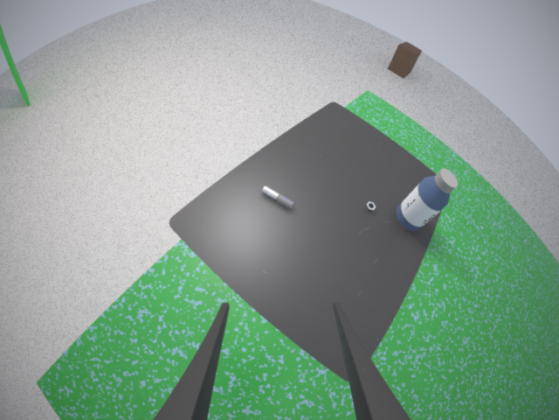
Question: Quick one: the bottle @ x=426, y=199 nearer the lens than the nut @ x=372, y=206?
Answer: Yes.

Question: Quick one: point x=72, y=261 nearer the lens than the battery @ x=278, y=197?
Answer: No.

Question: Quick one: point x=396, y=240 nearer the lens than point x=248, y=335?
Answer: No.

